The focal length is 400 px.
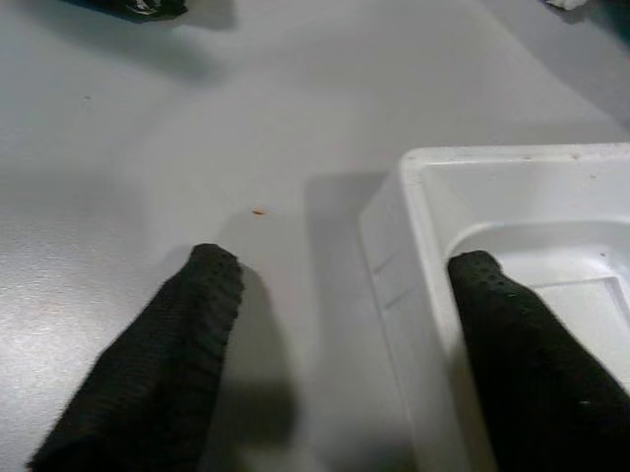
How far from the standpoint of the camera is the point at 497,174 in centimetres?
9.6

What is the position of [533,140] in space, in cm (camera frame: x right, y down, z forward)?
(7.2, -2.9, 13.2)

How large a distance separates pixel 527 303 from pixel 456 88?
0.092 metres

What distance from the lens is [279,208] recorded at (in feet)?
0.365

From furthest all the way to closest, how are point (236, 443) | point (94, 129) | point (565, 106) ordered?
point (565, 106)
point (94, 129)
point (236, 443)

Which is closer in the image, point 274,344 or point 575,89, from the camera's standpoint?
point 274,344

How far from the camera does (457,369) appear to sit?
0.234ft

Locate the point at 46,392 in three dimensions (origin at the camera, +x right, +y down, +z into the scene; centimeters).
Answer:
(-5.6, 3.4, 8.2)

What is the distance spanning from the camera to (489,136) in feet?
0.429

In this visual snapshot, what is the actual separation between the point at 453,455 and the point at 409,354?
2.3 cm

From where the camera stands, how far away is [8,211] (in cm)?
9.8

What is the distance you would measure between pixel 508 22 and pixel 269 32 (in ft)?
0.317

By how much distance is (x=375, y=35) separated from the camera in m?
0.144

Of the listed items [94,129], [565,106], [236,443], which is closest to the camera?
[236,443]

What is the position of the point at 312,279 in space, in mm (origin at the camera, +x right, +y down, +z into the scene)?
(-1, 13, 104)

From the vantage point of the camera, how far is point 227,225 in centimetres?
10.7

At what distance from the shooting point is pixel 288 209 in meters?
0.112

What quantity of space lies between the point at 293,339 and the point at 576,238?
0.298ft

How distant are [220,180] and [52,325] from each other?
0.053 meters

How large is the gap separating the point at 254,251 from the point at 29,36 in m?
0.095

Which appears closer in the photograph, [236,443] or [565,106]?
[236,443]

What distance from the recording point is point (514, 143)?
13.0cm

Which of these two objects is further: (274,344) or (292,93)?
(292,93)
